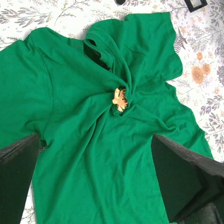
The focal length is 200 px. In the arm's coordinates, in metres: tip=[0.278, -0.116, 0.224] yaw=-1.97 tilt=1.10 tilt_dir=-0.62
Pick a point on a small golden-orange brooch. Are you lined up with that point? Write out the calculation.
Small golden-orange brooch: at (119, 99)
Spot straight below the gripper: (49, 145)
Error right in the image ~ 0.125 m
Error up in the image ~ 0.085 m
Image right, in the arm's axes = (cos(yaw), sin(yaw)) = (cos(-1.97), sin(-1.97)) = (-0.389, -0.921)
Image up, in the arm's axes = (-sin(yaw), cos(yaw)) = (0.921, -0.389)
Move = error right * image right + error up * image up = 0.125 * (-0.389, -0.921) + 0.085 * (0.921, -0.389) = (0.030, -0.148) m
Target = tip + move = (0.278, -0.116) + (0.030, -0.148) = (0.308, -0.264) m
Length of the move = sqrt(0.030**2 + (-0.148)**2) = 0.151 m
Lined up (within 0.02 m)? 0.151 >= 0.02, so no
